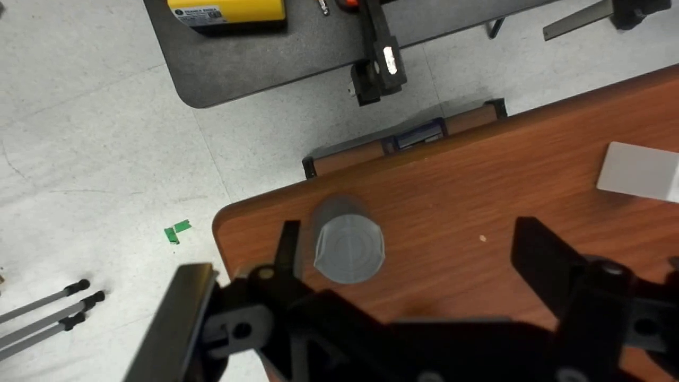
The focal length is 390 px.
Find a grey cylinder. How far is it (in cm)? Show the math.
Location: (347, 234)
Opposite edges: (314, 240), (383, 238)
Size in pixels = sqrt((383 - 314)^2 + (240 - 238)^2) = 69 px
Physical size ≈ 4.2 cm
Distance from the camera = focal length * physical size / size in pixels = 390 * 4.2 / 69 = 23.7 cm
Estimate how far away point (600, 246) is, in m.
0.295
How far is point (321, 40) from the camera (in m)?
0.303
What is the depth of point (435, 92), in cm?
98.5
